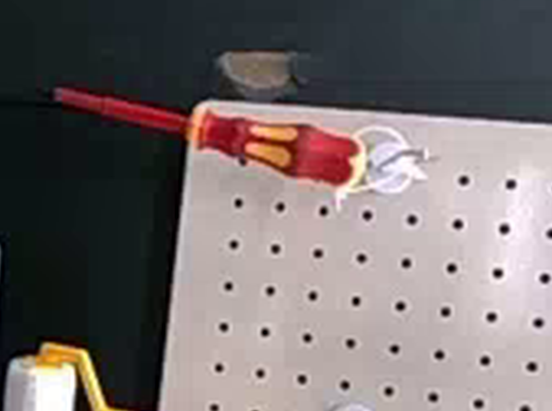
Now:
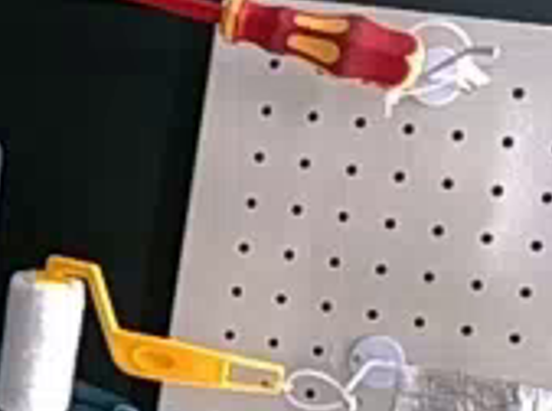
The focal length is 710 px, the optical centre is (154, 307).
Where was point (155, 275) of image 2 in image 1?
[148, 354]
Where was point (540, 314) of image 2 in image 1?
[500, 380]
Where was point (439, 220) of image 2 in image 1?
[401, 296]
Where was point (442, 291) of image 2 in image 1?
[408, 362]
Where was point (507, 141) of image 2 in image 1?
[457, 223]
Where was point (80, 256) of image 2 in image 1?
[70, 342]
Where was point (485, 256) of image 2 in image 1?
[444, 328]
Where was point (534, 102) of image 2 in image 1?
[478, 188]
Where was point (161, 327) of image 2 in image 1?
[150, 404]
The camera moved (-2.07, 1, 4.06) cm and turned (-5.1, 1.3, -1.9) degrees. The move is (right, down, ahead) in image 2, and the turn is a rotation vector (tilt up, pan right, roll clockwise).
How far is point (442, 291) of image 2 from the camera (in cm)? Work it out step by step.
Same point in image 1: (408, 362)
Lens distortion: small
With the camera's turn undone = (408, 362) rotated by (5.1, -1.3, 1.9) degrees = (388, 307)
Parallax in x = 388 - 442 = -54 px
Pixels from centre = 388 - 154 = 234 px
Depth = (focal length × move right - pixels from centre × move ahead) / parallax = (710 × (-2.07) - 234 × 4.06) / (-54) = (-1469.7 - 950.04) / (-54) = -2419.74 / (-54) = 44.8 cm
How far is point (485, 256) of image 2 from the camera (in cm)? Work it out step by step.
Same point in image 1: (444, 328)
Lens distortion: small
With the camera's turn undone = (444, 328) rotated by (5.1, -1.3, 1.9) degrees = (426, 274)
Parallax in x = 426 - 485 = -59 px
Pixels from centre = 426 - 154 = 272 px
Depth = (focal length × move right - pixels from centre × move ahead) / parallax = (710 × (-2.07) - 272 × 4.06) / (-59) = (-1469.7 - 1104.32) / (-59) = -2574.02 / (-59) = 43.6 cm
